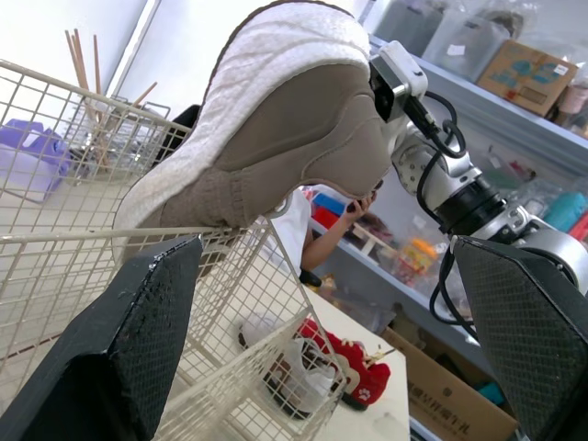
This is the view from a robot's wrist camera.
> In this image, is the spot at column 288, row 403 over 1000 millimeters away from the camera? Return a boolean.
False
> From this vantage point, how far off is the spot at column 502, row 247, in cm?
8.5 centimeters
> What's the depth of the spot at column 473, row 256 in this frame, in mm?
94 millimeters
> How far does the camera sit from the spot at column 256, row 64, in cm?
22.3 centimeters
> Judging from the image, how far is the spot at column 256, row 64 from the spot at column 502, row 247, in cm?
18.7 centimeters
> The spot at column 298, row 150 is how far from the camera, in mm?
230 millimeters
